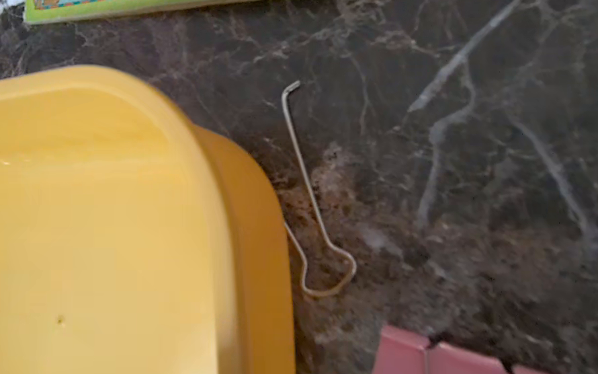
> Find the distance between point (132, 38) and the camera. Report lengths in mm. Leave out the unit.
189
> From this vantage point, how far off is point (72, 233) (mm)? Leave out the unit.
195
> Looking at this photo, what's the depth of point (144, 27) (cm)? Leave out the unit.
18.7
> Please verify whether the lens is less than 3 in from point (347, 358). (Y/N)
N
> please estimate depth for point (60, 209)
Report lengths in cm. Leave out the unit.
19.8
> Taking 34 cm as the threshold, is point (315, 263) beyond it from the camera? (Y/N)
N
